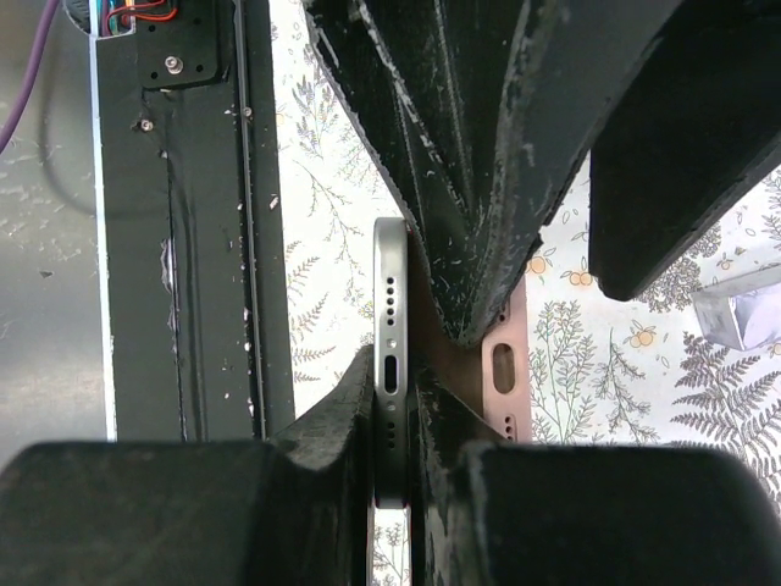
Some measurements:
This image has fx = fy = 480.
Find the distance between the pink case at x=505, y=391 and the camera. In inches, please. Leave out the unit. 4.3
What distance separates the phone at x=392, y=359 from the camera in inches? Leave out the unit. 4.2
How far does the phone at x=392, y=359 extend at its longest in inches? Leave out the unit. 2.6
